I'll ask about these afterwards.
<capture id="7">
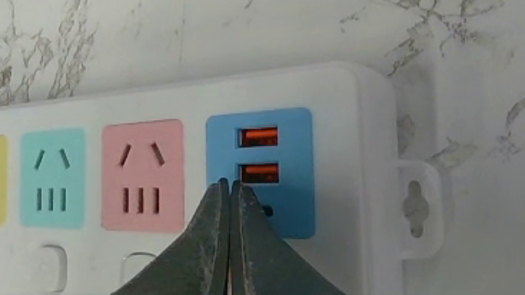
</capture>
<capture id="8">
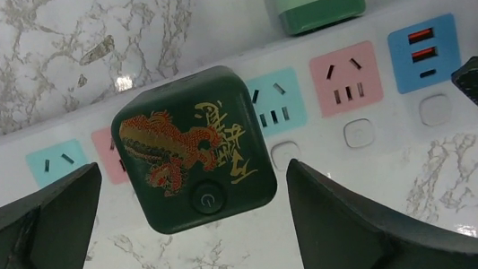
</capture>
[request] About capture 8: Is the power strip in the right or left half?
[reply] right
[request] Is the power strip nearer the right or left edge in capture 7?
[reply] left
